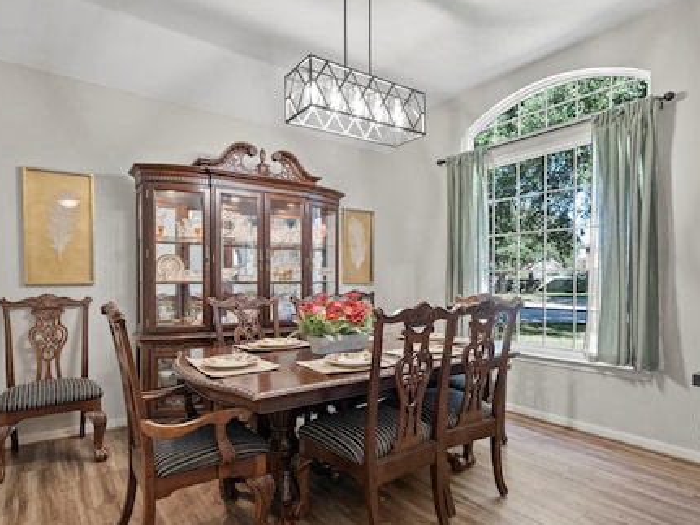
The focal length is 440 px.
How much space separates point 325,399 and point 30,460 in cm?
226

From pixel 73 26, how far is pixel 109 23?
227 millimetres

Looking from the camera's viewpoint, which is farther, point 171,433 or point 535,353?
point 535,353

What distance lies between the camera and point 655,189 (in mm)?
2985

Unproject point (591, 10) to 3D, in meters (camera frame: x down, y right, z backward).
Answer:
(-1.69, 1.62, -3.09)

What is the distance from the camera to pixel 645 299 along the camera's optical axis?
9.64 ft

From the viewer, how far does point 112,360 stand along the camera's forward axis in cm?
338

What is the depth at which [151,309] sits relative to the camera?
3.26 metres

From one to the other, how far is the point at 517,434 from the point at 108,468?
2814mm

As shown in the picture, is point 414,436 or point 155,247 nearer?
point 414,436

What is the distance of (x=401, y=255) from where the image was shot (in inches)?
193

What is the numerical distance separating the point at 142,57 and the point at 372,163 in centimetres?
259

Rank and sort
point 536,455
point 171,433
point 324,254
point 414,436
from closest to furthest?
1. point 171,433
2. point 414,436
3. point 536,455
4. point 324,254

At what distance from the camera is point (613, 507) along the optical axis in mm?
2223

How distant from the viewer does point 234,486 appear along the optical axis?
7.46 ft

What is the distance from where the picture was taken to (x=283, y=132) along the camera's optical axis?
4399 mm

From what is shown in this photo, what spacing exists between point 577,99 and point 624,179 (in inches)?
34.5

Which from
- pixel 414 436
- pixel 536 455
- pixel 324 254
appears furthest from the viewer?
pixel 324 254

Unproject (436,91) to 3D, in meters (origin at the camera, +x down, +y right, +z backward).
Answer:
(-1.63, 0.82, -4.34)

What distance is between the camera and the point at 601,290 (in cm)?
322

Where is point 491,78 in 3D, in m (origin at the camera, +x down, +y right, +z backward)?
(-1.64, 1.26, -4.07)

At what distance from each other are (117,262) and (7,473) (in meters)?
1.57

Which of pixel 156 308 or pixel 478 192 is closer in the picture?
pixel 156 308
